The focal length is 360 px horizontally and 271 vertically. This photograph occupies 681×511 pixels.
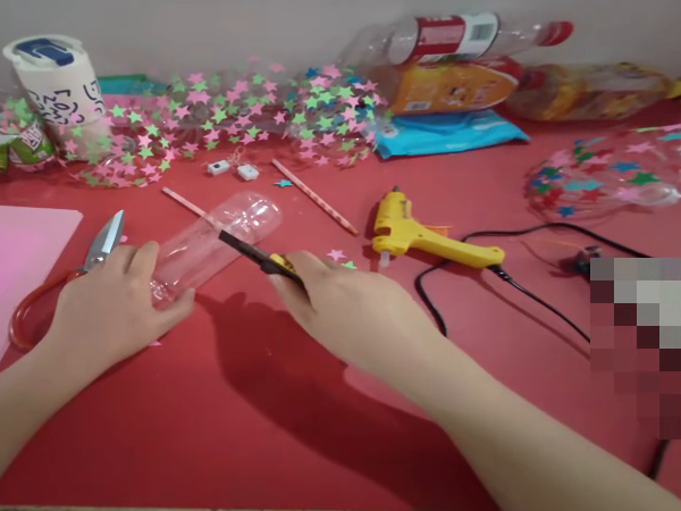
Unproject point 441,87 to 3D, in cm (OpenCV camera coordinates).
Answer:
(11.7, -28.2, 52.8)

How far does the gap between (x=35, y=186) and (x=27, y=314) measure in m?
0.238

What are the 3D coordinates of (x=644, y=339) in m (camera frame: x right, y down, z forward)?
(0.247, 0.096, 0.471)

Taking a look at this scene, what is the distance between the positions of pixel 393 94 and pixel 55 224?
482 millimetres

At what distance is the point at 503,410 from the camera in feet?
0.820

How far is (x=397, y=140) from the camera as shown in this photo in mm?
541

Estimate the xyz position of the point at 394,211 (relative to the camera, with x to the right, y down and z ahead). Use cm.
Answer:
(5.1, -6.1, 43.2)

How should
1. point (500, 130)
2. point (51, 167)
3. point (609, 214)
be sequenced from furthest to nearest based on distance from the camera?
point (500, 130) > point (609, 214) > point (51, 167)

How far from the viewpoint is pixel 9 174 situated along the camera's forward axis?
348 mm

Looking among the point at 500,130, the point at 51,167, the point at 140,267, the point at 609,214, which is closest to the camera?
the point at 140,267

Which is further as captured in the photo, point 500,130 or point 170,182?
point 500,130

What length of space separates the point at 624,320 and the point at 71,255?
1.753 feet

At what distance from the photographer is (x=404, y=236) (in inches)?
16.15

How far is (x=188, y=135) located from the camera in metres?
0.472

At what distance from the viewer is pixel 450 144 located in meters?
0.561

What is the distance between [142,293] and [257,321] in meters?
0.119

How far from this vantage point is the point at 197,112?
0.478 meters

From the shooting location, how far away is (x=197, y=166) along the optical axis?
443mm

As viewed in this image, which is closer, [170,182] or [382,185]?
[170,182]

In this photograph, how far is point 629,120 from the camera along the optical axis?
698 mm

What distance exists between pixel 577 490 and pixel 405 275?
0.660 feet

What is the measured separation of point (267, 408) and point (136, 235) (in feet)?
0.821
